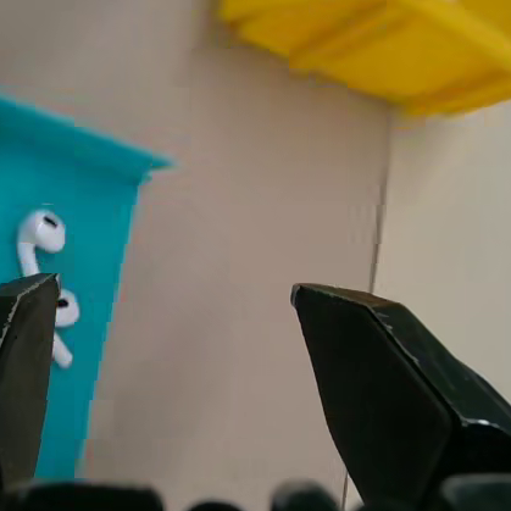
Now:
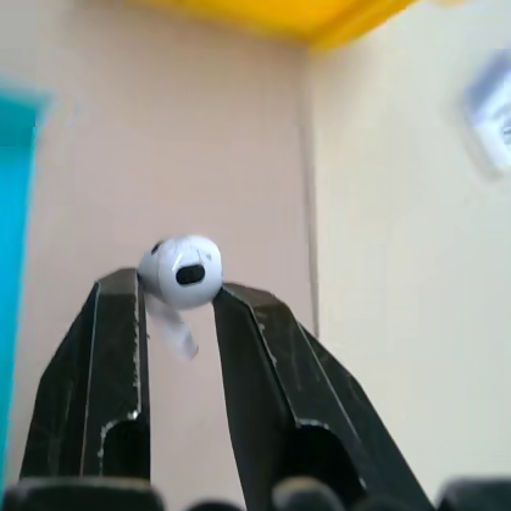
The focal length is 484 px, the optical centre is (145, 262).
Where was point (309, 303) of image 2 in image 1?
hidden
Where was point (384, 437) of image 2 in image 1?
on the gripper
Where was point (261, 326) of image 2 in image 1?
on the gripper
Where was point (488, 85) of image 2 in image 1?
out of view
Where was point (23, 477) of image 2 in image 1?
on the gripper
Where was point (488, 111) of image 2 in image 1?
out of view
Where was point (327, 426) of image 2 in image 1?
on the gripper
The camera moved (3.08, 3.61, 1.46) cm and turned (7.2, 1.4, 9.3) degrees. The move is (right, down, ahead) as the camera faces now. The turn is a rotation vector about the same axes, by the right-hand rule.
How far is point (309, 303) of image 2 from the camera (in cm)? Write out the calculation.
In image 1: hidden, so can't triangulate
Depth by eye ≈ 24.5 cm
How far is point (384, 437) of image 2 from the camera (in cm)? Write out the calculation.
In image 1: it moves with the camera, so can't triangulate
Depth by eye ≈ 6.1 cm
